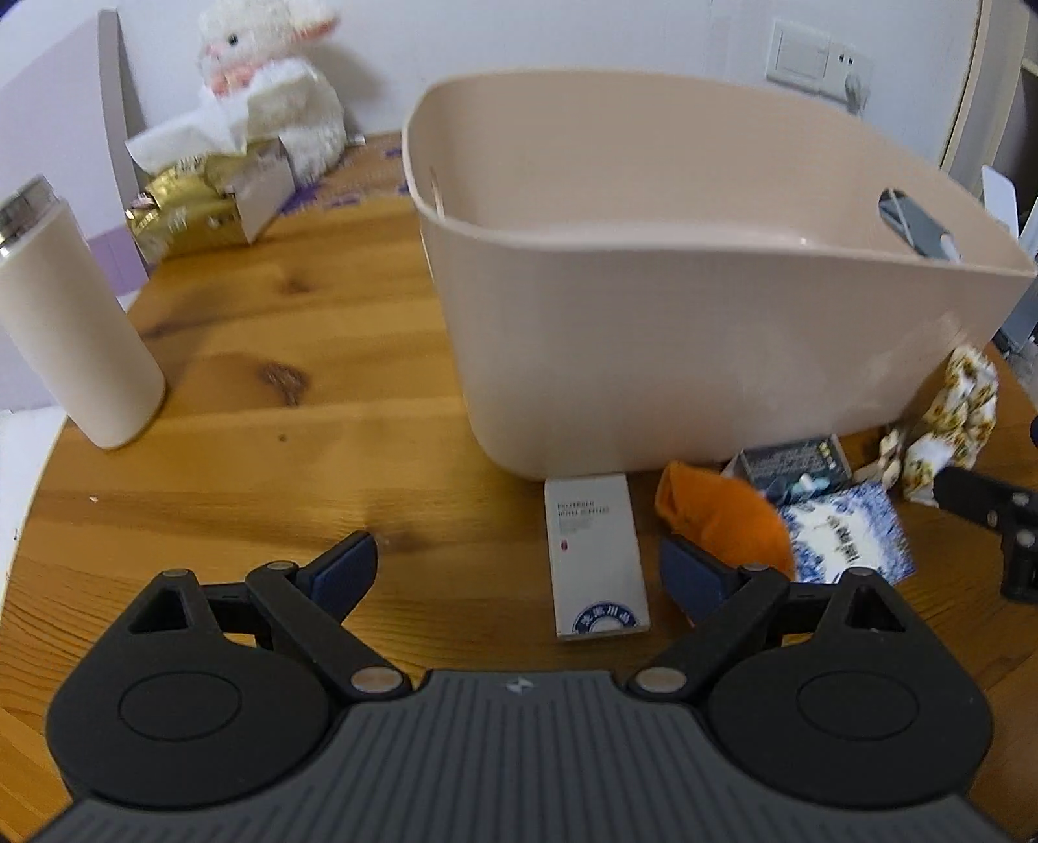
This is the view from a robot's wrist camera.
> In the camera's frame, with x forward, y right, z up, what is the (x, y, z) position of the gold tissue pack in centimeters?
(30.6, -26.0, 18.2)
